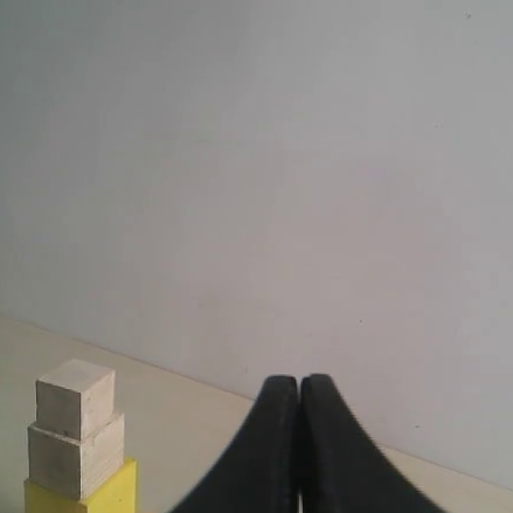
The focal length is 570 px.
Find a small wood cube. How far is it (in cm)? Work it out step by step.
Location: (76, 392)
Endpoints: (75, 360), (75, 438)
Span in pixels = 438 - 360 = 78 px
Real span ≈ 5.9 cm
Distance = focal length × real span / span in pixels = 570 × 5.9 / 78 = 43.1 cm
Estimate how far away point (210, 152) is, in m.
0.765
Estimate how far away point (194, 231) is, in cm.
81.2
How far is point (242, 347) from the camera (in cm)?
82.7
